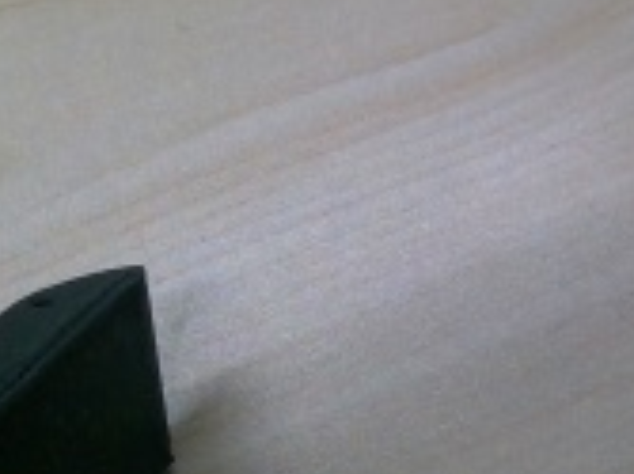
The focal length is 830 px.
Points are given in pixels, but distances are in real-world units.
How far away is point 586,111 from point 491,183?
1.3 cm

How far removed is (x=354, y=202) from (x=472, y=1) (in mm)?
28

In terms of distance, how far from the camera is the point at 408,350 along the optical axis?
0.07m

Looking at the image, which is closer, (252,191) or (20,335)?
(20,335)

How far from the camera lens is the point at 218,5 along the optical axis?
0.10 metres

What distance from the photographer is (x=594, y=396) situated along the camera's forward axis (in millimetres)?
66

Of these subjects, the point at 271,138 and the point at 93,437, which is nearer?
the point at 93,437

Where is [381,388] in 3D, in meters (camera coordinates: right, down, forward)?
(0.006, 0.013, 0.070)

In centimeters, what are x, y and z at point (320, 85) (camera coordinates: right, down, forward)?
(0.1, -1.6, 8.7)

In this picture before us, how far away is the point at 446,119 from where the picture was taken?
0.08 meters

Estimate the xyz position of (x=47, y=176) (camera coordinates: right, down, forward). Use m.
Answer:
(-0.025, -0.006, 0.086)

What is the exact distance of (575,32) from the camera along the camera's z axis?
0.09 meters

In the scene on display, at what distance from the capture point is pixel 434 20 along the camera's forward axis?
0.09 metres

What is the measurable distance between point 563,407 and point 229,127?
4.3cm

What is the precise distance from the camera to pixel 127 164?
8.5 cm

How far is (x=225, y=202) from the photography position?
0.267 ft

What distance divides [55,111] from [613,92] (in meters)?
0.06

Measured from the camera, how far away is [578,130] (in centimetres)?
7.9
